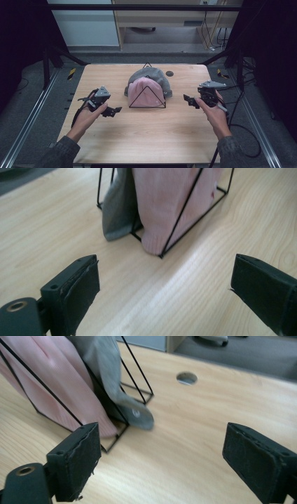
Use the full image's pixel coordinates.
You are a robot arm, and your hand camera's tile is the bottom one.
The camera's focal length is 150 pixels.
(1) From where this photo was taken, how far away is the spot at pixel x=39, y=422 (cm)? Roughly is fine. Reply in plain English.
Solution: It's about 30 centimetres away.
(2) From where this photo was taken, how far away is the grey hat at x=104, y=364 (cm)? Roughly is fine. Reply in plain English.
Solution: It's about 19 centimetres away.
(3) From where this photo was taken, how far away is the pink hat at x=52, y=388 (cm)? Roughly is fine. Reply in plain English.
Solution: It's about 20 centimetres away.
(4) From where this photo was taken, how far away is the rack at x=115, y=441 (cm)? Roughly is fine. Reply in plain English.
Solution: It's about 26 centimetres away.
